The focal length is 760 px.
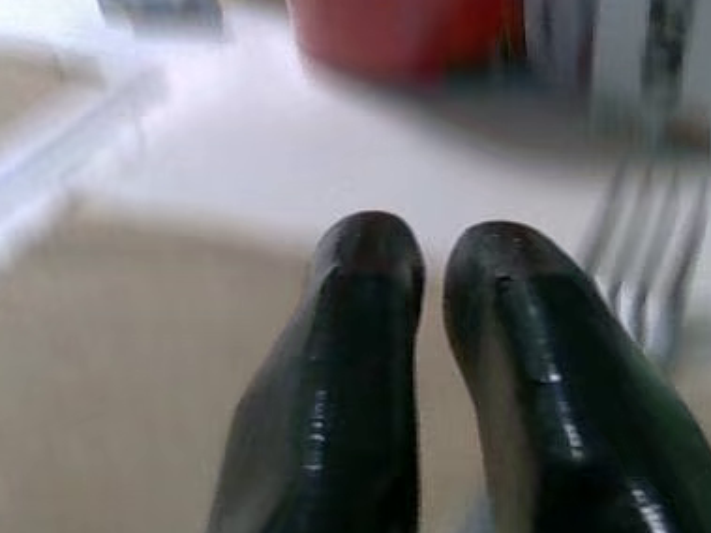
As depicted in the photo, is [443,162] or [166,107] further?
[166,107]

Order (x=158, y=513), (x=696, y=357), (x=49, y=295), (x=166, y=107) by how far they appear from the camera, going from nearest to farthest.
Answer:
(x=158, y=513) < (x=696, y=357) < (x=49, y=295) < (x=166, y=107)

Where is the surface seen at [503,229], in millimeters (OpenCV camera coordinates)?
(19, -5, 99)

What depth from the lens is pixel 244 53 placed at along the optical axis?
0.328 meters

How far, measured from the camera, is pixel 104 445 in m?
0.149

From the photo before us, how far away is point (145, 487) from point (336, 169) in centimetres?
12.4

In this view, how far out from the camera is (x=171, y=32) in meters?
0.350

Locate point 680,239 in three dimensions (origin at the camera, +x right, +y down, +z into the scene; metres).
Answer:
(0.087, -0.007, 0.199)

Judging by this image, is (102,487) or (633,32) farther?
(633,32)

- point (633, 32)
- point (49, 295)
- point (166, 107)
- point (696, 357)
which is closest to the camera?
point (696, 357)

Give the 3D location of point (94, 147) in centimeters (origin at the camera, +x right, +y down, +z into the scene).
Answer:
(-8.9, -4.1, 25.5)

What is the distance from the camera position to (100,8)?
0.379 m

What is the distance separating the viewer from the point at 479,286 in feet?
0.282

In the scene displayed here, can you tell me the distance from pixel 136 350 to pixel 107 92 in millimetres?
155

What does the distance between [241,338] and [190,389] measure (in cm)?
1.8

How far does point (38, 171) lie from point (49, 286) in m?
0.065

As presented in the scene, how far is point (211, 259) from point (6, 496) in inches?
3.01

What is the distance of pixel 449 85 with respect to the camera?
11.45 inches

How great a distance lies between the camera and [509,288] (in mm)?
80

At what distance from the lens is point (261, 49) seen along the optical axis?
13.00 inches

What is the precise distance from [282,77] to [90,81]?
7.7 centimetres

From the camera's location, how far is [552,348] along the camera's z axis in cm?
6.9

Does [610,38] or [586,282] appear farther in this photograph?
[610,38]
